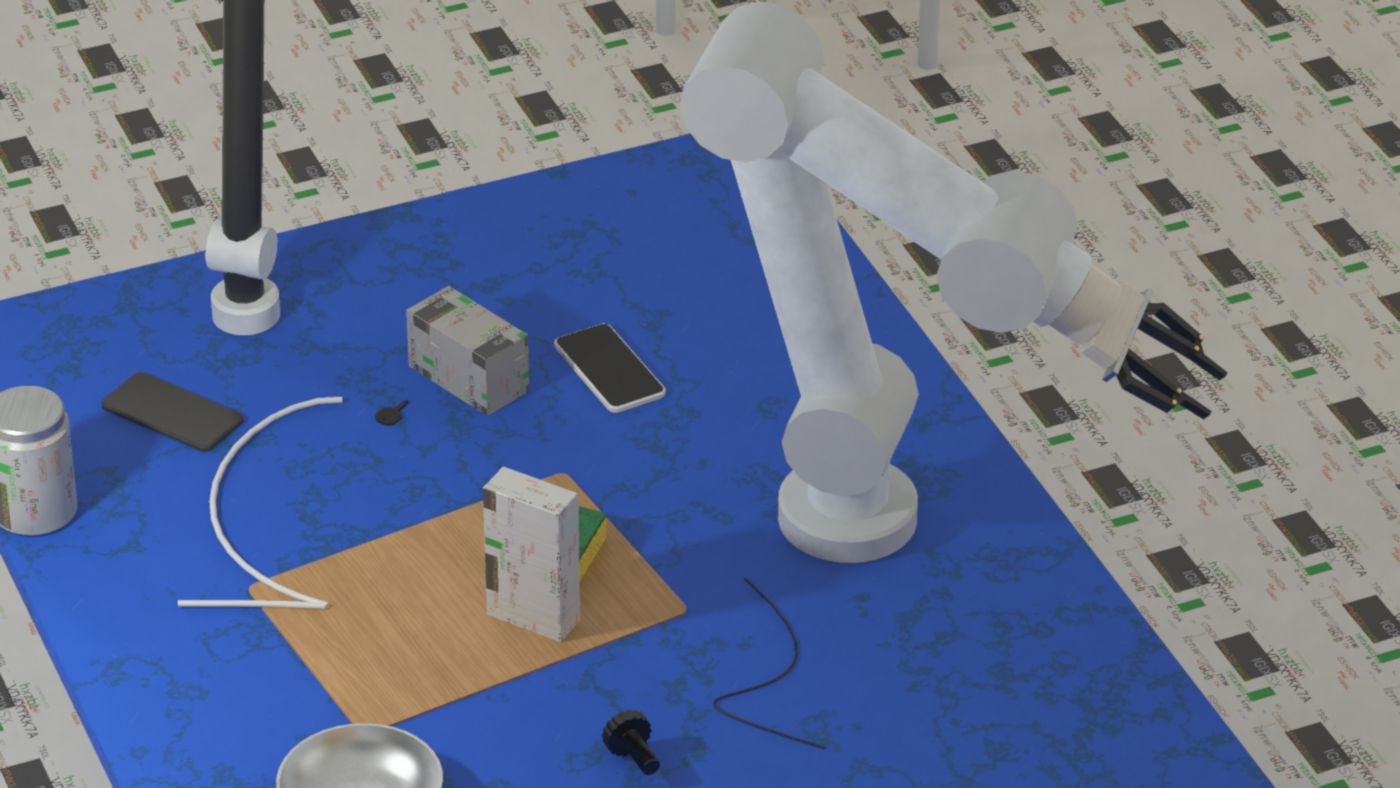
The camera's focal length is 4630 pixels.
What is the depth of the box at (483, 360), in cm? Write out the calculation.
Actual size ≈ 15.3 cm
Edge pixels: (407, 312), (528, 388)
Apparent size = √((528 - 407)² + (388 - 312)²) = 143 px
Distance from the camera = focal length · actual size / apparent size = 4630 · 15.3 / 143 = 495.4 cm
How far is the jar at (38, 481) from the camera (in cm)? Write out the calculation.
Actual size ≈ 15.3 cm
Edge pixels: (38, 387), (38, 534)
Apparent size = 534 - 387 = 147 px
Distance from the camera = focal length · actual size / apparent size = 4630 · 15.3 / 147 = 481.9 cm
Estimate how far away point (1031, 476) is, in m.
4.850
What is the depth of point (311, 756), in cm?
447.0
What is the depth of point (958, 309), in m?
4.480
